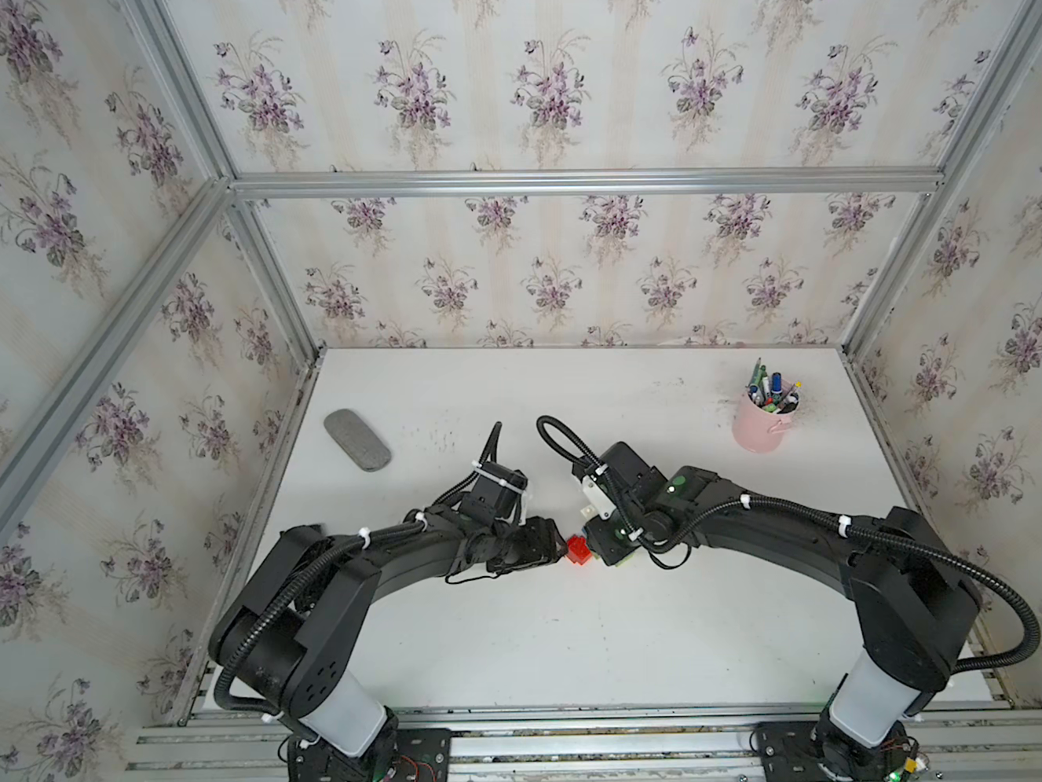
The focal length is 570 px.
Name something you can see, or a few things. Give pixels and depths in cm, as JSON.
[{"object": "grey oval eraser", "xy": [343, 424], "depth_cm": 104.9}, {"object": "pink pen cup", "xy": [762, 416], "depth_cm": 98.1}, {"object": "aluminium mounting rail", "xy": [612, 750], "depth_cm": 76.1}]
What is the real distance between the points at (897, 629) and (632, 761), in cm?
45.1
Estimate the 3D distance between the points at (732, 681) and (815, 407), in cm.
56.1
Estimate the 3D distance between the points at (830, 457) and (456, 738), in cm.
79.1
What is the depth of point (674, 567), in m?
0.730
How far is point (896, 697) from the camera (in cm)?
54.4
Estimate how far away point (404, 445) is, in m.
1.067
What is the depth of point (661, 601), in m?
0.886
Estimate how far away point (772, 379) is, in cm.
102.4
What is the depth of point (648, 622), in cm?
86.3
